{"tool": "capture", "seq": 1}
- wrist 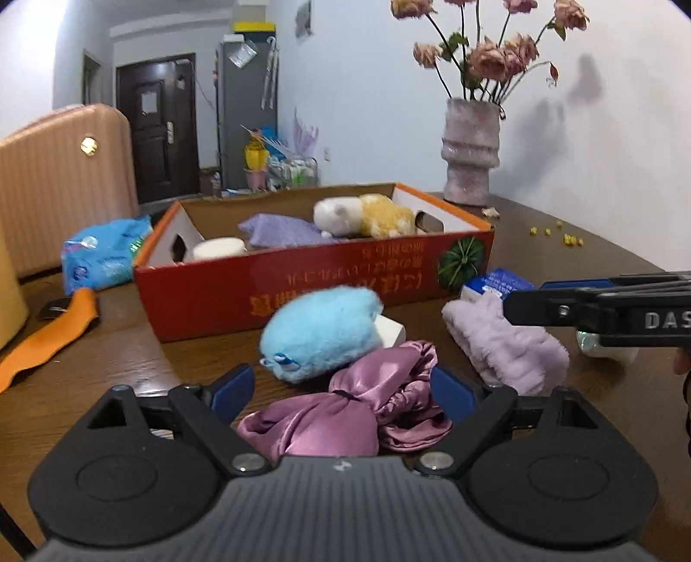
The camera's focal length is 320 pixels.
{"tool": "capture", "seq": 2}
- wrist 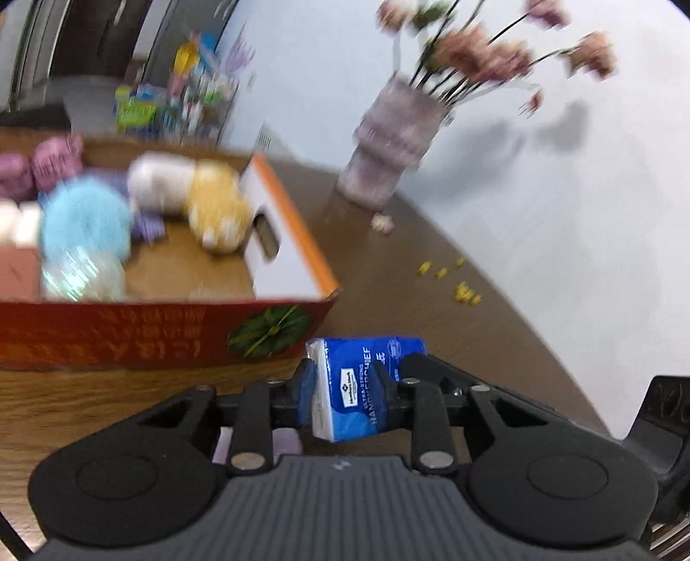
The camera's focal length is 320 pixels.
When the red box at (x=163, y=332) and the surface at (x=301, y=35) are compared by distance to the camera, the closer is the red box at (x=163, y=332).
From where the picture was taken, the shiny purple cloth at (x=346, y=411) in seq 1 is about 14.1 centimeters away.
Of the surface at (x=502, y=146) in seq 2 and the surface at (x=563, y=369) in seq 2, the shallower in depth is the surface at (x=563, y=369) in seq 2.
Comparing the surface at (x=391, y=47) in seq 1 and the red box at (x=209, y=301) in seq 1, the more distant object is the surface at (x=391, y=47) in seq 1.
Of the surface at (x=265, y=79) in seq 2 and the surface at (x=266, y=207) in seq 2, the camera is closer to the surface at (x=266, y=207) in seq 2.
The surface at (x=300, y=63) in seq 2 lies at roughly 111.8 centimeters from the camera.
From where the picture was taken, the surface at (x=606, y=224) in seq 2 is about 42.6 centimeters away.
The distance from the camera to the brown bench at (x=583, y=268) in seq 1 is 38.9 centimeters.
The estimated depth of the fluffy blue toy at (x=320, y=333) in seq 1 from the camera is 19.4 centimeters.
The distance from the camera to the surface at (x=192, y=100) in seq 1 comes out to 352.6 centimeters.
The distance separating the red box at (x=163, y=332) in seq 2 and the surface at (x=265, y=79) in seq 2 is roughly 161.4 centimeters.
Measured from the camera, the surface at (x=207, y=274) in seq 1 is 22.5 centimeters away.
